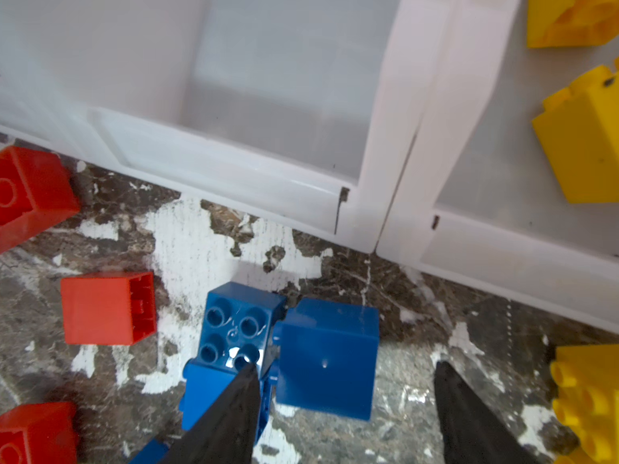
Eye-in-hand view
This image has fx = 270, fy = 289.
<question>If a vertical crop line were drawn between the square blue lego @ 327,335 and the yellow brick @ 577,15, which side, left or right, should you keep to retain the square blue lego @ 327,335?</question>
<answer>Left</answer>
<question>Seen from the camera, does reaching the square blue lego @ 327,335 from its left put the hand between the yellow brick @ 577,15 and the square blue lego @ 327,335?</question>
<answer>No</answer>
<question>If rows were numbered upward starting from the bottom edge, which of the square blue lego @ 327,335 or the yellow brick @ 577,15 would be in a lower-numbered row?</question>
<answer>The square blue lego</answer>
